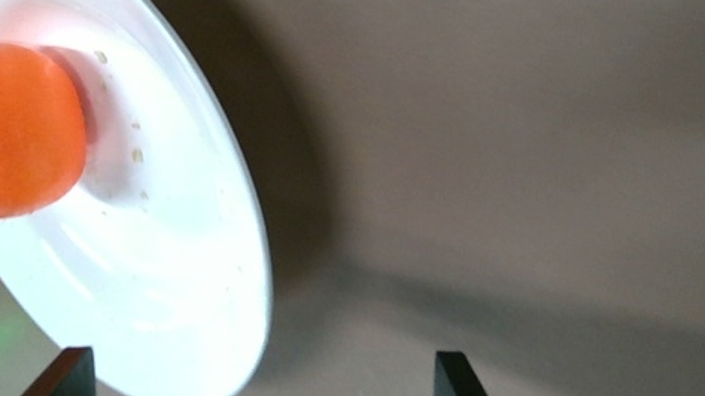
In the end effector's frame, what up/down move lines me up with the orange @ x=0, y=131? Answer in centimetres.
Go 6.2 cm up.
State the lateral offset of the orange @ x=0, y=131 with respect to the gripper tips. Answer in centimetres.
From here, 10.0 cm left.
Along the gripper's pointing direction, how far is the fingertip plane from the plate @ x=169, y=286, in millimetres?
93 mm in the pointing direction.
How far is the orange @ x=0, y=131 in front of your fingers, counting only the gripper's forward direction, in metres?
Approximately 0.053 m.
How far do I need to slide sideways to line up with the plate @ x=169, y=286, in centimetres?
That's 5.0 cm left.
